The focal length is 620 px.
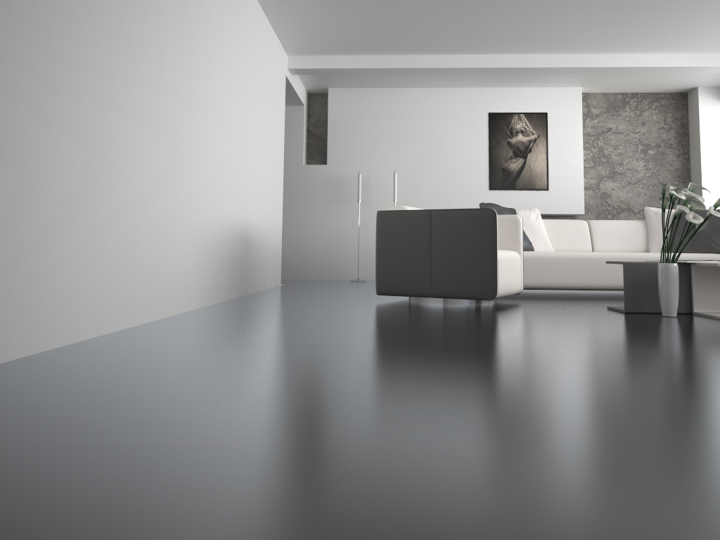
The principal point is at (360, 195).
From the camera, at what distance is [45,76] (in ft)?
6.92

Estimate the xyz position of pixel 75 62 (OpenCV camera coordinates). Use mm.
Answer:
(-1060, -495, 2308)

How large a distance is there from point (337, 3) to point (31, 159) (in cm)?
378

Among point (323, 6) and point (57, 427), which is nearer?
point (57, 427)

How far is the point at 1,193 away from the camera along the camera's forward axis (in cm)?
188

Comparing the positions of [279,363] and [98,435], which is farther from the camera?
[279,363]

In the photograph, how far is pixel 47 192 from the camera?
2129mm

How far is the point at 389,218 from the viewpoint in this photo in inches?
176

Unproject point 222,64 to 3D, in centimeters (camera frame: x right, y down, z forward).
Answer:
(-95, -90, 426)

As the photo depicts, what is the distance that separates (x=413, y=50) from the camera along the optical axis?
6591mm

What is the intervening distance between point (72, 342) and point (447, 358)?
4.53 ft

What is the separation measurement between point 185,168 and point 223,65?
1.06m

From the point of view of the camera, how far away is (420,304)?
14.0ft

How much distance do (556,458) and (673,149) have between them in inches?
316

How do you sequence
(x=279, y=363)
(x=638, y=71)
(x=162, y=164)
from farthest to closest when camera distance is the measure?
1. (x=638, y=71)
2. (x=162, y=164)
3. (x=279, y=363)

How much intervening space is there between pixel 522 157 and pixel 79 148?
251 inches

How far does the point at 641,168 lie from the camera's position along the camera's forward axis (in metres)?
8.06

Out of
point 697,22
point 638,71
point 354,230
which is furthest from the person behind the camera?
point 354,230

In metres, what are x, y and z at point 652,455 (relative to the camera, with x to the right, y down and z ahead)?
(0.51, 0.46, 1.08)

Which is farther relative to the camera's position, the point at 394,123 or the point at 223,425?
the point at 394,123

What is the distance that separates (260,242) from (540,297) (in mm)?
2446

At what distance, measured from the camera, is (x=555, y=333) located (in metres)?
2.77

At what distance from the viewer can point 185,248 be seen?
11.6 ft
